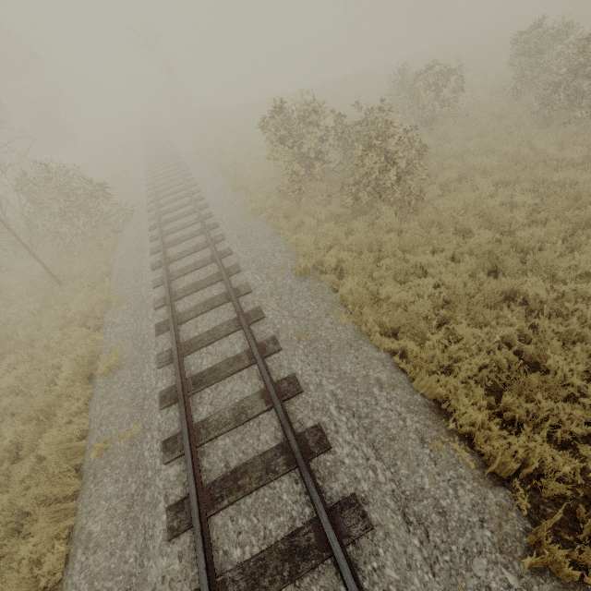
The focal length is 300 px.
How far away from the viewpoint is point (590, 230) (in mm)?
6715

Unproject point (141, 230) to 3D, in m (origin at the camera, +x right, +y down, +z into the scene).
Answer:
(-6.19, -2.62, 11.91)

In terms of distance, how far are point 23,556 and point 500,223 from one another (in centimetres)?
1119

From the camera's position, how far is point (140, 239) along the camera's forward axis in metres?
11.3

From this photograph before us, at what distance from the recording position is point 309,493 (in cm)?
379

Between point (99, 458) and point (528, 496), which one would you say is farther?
point (99, 458)

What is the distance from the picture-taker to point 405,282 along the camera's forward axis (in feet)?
24.0

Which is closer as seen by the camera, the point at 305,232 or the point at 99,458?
the point at 99,458

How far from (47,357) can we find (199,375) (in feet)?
16.4

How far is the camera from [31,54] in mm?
22406

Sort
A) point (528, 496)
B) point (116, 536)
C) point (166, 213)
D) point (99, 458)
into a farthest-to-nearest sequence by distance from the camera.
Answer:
point (166, 213) → point (99, 458) → point (116, 536) → point (528, 496)

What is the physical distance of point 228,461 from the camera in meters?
4.54

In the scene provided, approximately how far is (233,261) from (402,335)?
5.07 meters

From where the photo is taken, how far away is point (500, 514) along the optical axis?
3543 mm

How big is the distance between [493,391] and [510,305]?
2.14m

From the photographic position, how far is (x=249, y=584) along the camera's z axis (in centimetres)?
343

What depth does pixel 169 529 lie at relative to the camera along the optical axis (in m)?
4.02

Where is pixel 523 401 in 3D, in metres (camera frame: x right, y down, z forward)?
(3.45, 1.60, 4.48)

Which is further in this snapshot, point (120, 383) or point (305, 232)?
point (305, 232)

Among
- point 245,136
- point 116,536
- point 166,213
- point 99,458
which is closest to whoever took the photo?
point 116,536

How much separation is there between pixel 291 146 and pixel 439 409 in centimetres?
910
